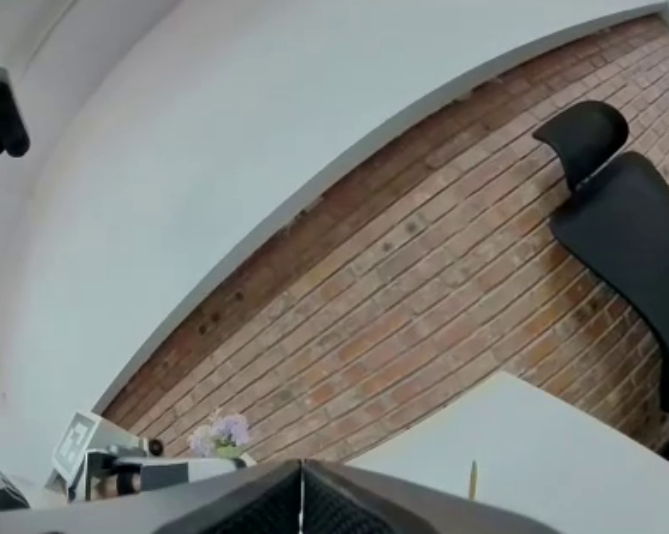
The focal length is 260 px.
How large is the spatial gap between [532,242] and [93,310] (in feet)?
5.120

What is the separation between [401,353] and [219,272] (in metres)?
0.576

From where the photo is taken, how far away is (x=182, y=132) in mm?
824

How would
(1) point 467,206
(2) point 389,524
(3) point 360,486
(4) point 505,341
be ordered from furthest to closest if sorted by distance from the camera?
(1) point 467,206 → (4) point 505,341 → (3) point 360,486 → (2) point 389,524

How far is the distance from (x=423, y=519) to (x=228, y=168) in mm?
853

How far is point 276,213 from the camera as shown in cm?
70.3

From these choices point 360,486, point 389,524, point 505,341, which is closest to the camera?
point 389,524

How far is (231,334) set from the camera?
31.47 inches

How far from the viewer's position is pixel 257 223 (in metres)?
0.687

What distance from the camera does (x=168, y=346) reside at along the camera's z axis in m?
0.851

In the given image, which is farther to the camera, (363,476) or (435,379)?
(435,379)

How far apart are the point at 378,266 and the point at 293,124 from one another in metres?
0.468

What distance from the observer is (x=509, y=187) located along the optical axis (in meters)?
0.709

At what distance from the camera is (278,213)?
0.709 meters

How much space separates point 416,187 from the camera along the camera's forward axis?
0.763 m

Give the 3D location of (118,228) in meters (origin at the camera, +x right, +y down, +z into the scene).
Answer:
(-0.810, -0.193, 0.820)

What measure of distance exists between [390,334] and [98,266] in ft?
3.737

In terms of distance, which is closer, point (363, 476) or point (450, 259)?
point (363, 476)

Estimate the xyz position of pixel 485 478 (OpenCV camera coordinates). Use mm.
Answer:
(252, 310, 294)

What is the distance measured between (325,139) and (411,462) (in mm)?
819

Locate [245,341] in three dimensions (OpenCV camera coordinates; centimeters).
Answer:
(-29.0, 23.6, 78.4)

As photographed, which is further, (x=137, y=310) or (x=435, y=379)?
(x=137, y=310)

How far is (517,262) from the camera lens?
664mm
